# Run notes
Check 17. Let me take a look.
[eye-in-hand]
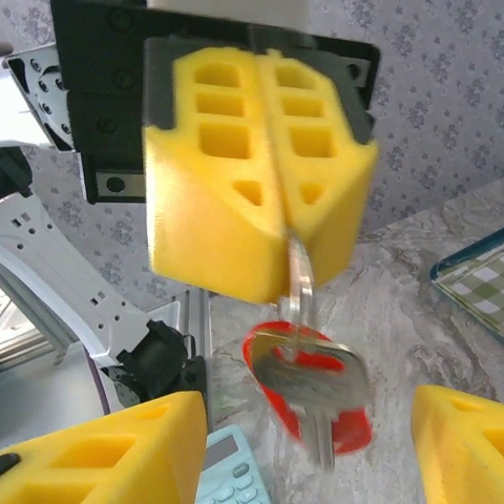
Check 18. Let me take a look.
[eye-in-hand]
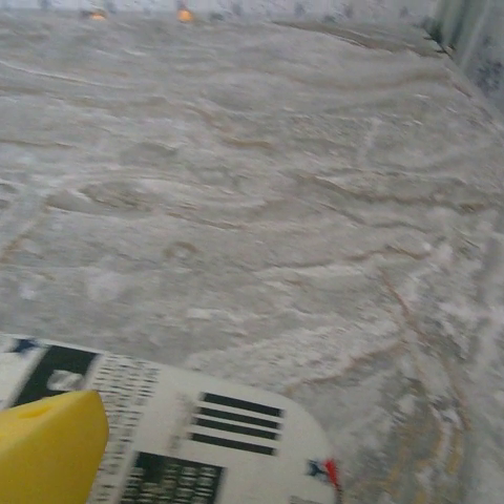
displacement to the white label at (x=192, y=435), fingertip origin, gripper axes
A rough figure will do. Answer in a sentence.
I can touch the white label at (x=192, y=435) with my fingertips by moving 3 cm left, 2 cm down and 1 cm forward.
